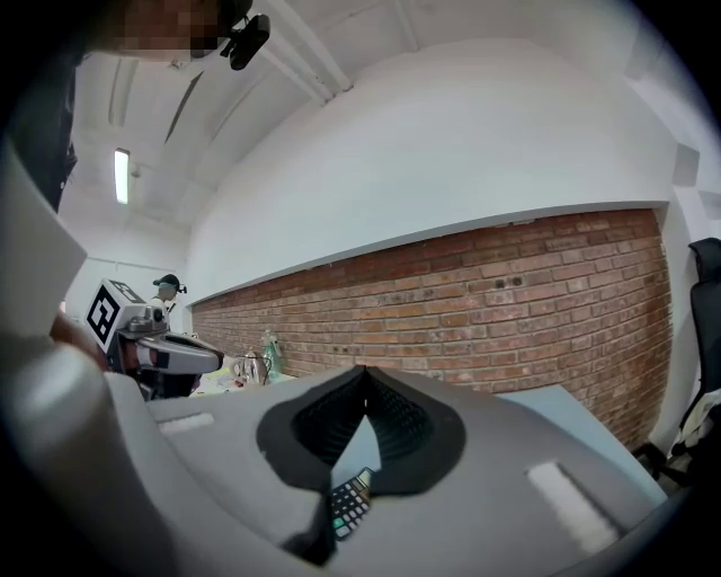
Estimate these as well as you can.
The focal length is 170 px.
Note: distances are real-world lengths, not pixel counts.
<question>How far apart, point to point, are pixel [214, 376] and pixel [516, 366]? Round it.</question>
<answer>167 cm.</answer>
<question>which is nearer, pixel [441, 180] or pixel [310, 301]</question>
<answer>Pixel [441, 180].</answer>
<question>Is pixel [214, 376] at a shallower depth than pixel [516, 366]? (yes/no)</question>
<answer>No.</answer>
